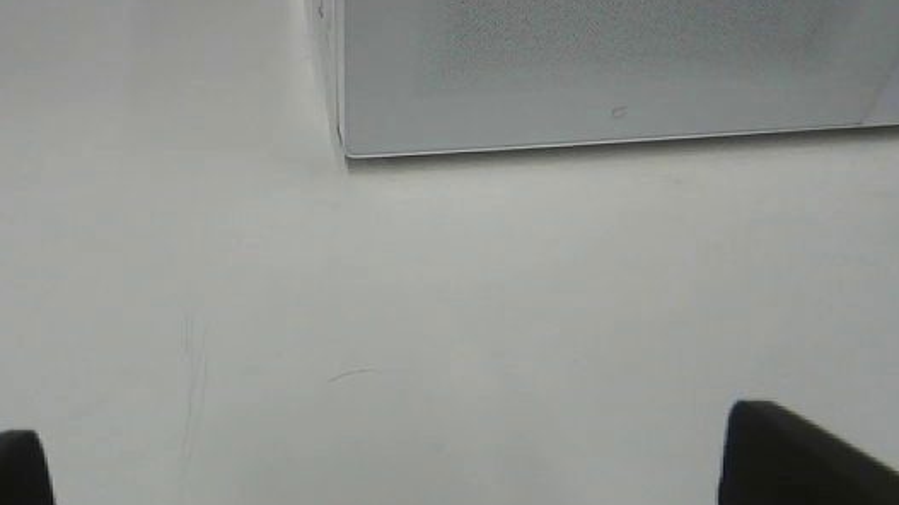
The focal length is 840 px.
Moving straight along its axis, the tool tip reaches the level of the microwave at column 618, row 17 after 40 cm.
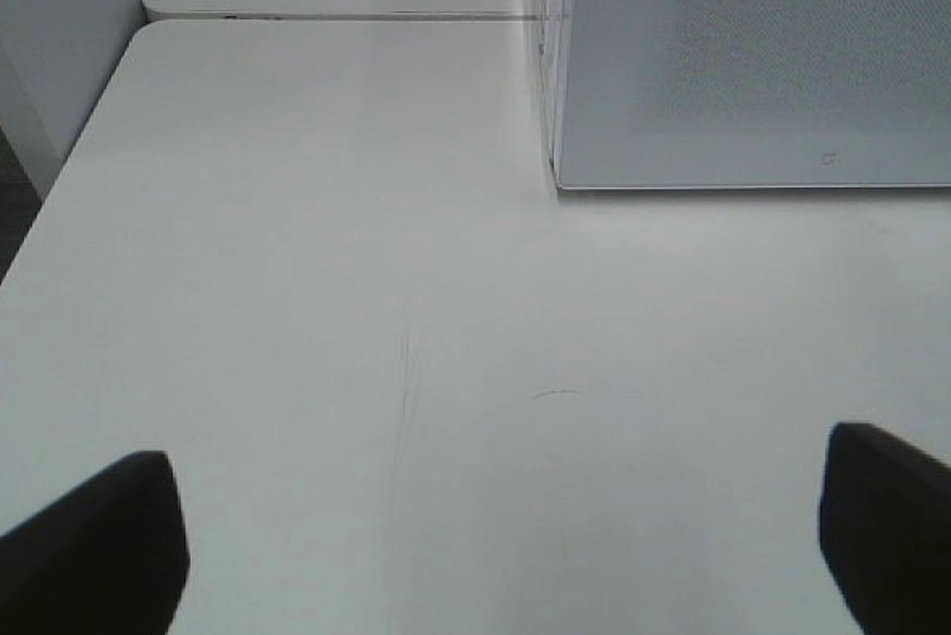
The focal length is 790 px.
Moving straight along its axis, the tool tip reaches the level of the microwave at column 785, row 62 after 38 cm.
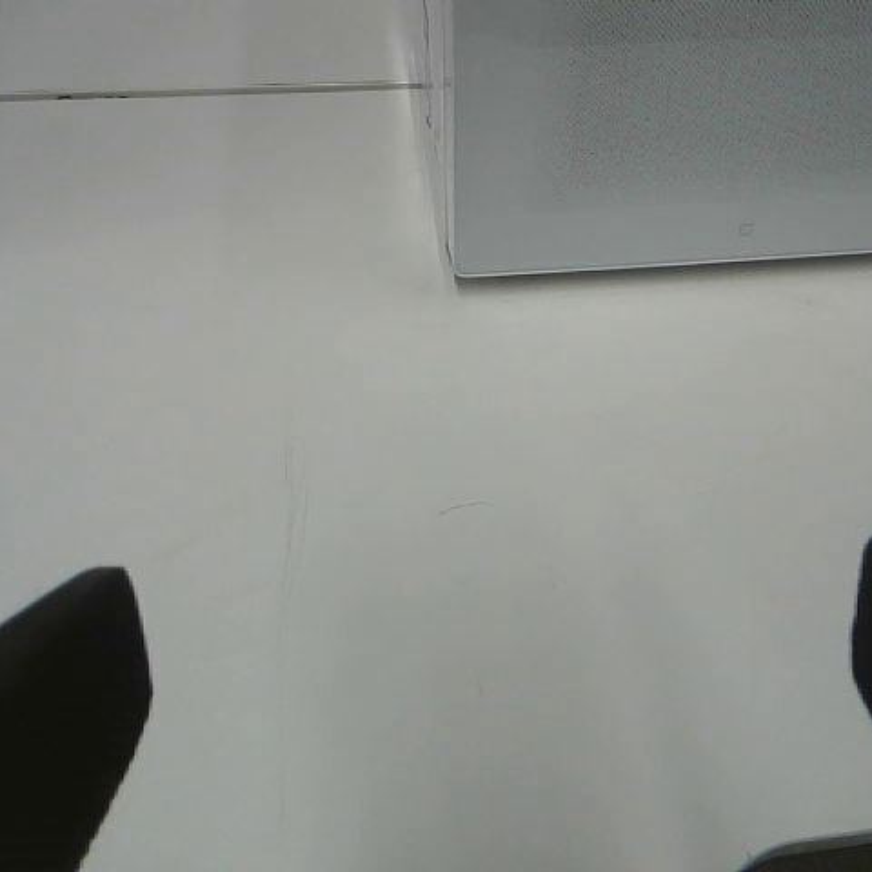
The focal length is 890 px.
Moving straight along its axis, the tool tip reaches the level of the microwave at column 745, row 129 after 41 cm.
